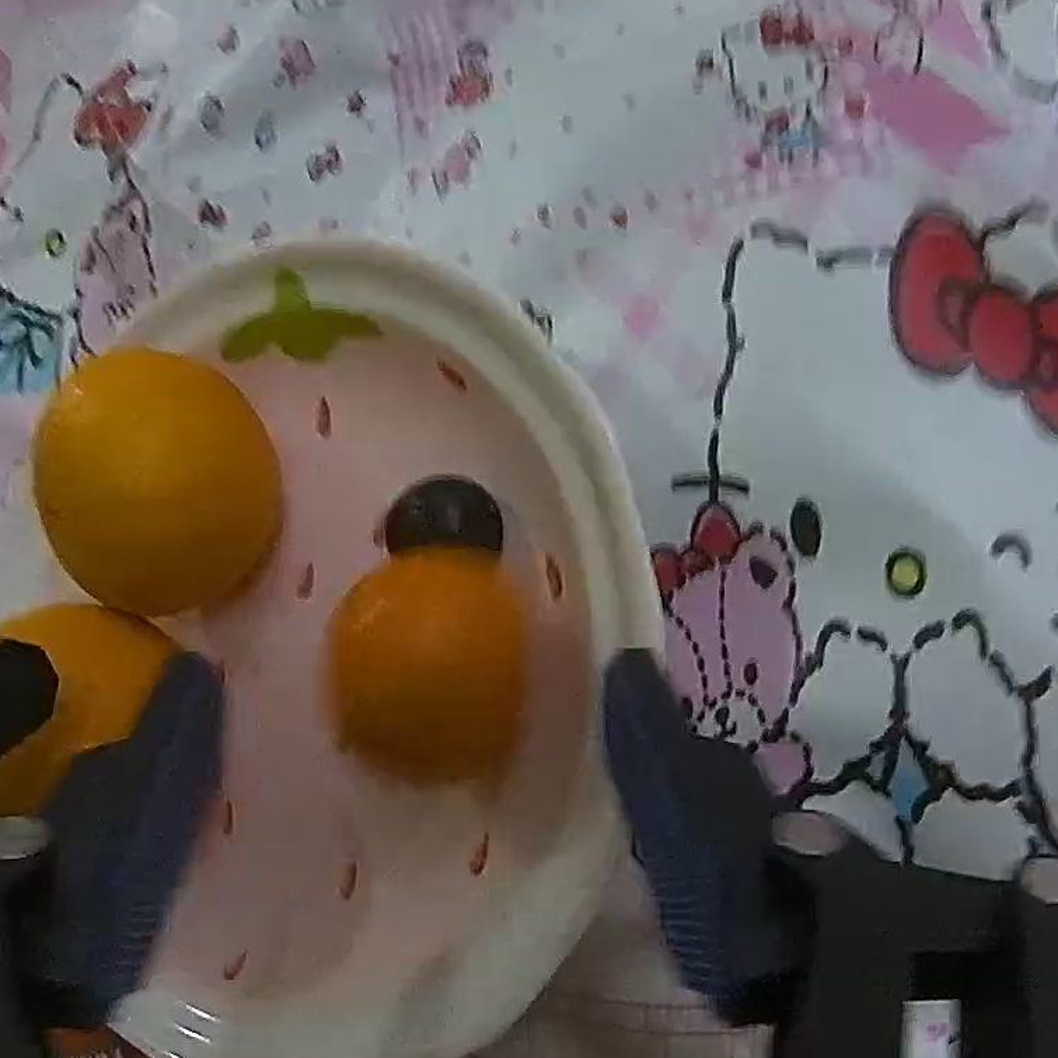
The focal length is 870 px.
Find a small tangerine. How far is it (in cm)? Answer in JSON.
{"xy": [430, 677], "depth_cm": 14.4}
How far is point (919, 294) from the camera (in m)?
0.132
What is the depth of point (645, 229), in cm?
16.9
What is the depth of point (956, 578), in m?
0.117
